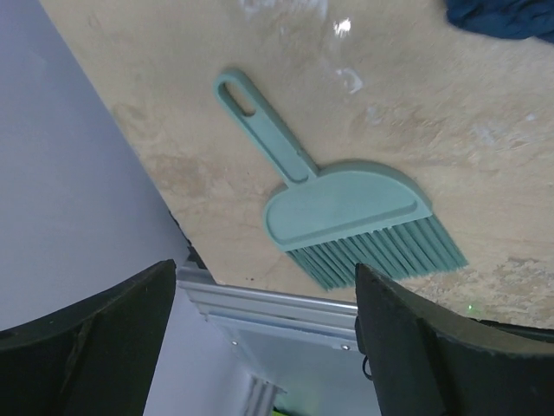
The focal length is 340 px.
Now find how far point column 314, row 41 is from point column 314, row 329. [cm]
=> Roughly 29.9 centimeters.
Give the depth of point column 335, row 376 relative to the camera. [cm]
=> Roughly 45.7 centimeters.
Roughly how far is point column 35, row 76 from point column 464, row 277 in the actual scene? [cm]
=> Roughly 32.7 centimeters.
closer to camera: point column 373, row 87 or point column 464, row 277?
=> Point column 373, row 87.
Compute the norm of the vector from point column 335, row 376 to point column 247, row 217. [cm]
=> Roughly 30.6 centimeters.
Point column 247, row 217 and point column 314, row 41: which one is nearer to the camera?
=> Point column 314, row 41.
